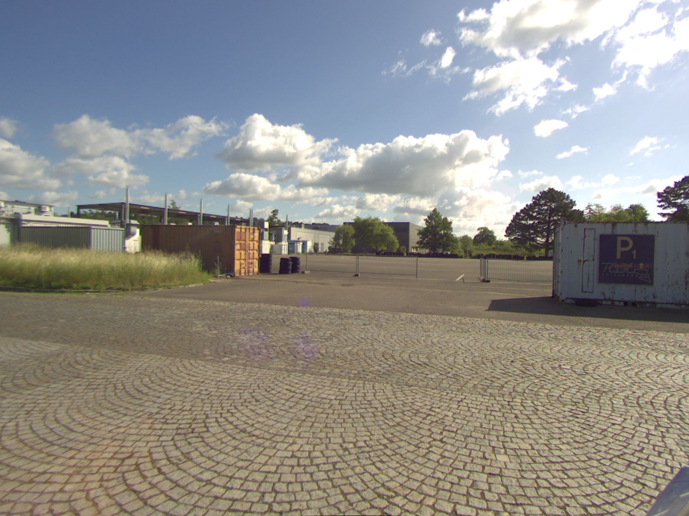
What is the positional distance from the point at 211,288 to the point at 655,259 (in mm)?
14607

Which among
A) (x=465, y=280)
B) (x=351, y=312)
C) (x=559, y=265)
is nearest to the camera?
(x=351, y=312)

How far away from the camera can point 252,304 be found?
39.9 ft

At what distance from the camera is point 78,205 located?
203 feet

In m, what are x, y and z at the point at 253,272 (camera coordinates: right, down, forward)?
(-4.98, 0.77, 23.57)

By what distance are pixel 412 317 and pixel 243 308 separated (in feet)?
14.0

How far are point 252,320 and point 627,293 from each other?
11317 mm

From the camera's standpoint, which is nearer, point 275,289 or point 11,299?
point 11,299

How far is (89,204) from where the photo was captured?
61.8 metres

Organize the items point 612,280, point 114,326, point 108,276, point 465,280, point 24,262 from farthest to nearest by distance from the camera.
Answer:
point 465,280 > point 24,262 > point 108,276 > point 612,280 > point 114,326

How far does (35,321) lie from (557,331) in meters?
10.2

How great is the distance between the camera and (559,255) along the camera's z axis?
1487cm

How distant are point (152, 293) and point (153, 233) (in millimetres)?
10055

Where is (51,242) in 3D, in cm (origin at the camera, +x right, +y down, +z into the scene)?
(-1790, -90, 2647)

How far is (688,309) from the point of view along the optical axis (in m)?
11.9

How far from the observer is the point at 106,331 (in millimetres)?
7615

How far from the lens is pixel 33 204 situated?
50.6 m

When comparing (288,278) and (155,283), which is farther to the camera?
(288,278)

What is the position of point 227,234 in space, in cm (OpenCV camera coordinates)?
(-597, -115, 2192)

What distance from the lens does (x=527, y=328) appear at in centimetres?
886

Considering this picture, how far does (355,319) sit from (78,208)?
65080 mm

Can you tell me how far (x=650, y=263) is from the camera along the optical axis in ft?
41.9

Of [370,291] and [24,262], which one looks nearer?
[370,291]
